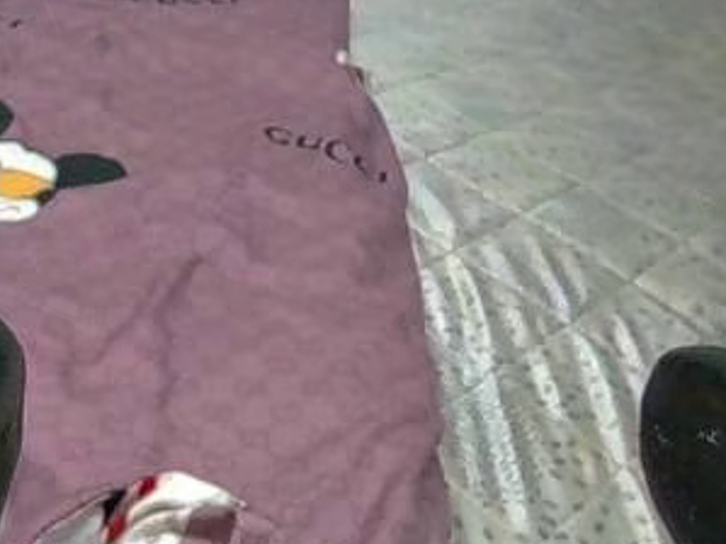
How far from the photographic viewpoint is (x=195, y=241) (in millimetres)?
602

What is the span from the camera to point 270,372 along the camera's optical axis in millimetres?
524

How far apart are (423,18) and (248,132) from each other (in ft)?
1.307

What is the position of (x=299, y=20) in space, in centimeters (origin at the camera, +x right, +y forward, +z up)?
(-5.9, 89.0, 22.7)

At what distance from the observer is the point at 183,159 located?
673mm

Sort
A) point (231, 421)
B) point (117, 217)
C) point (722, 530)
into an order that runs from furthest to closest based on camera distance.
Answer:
1. point (117, 217)
2. point (231, 421)
3. point (722, 530)

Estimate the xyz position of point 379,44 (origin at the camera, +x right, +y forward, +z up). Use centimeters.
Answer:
(1.4, 96.8, 22.2)

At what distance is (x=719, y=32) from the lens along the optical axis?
1279 millimetres

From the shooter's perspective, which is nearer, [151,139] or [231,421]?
[231,421]

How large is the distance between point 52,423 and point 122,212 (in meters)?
0.186

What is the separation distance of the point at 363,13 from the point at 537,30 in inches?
8.46

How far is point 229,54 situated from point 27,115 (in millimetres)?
195

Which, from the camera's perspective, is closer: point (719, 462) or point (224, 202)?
point (719, 462)

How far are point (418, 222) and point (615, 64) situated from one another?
1.538ft

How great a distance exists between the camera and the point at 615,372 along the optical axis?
650mm

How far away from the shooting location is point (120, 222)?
0.600 m

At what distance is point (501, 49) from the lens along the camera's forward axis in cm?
103.9

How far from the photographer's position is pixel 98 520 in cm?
35.2

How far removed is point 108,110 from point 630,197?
440mm

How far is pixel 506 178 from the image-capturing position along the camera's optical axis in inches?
32.34

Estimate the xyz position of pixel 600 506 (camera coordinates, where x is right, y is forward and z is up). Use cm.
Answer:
(13.0, 54.9, -13.0)

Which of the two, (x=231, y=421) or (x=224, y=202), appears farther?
(x=224, y=202)

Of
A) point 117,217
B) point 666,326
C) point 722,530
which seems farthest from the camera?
point 666,326
